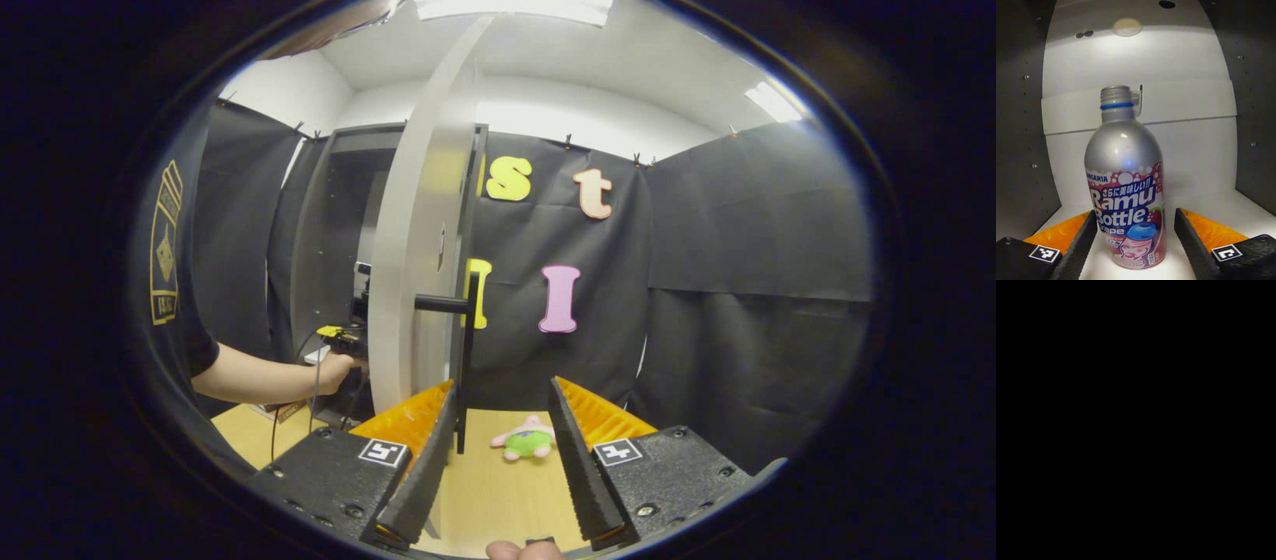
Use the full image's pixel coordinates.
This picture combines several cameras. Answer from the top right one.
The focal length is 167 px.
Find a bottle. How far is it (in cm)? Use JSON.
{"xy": [1126, 185], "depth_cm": 11.0}
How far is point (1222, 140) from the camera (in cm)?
25.9
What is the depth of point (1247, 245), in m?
0.06
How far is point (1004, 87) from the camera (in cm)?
16.0
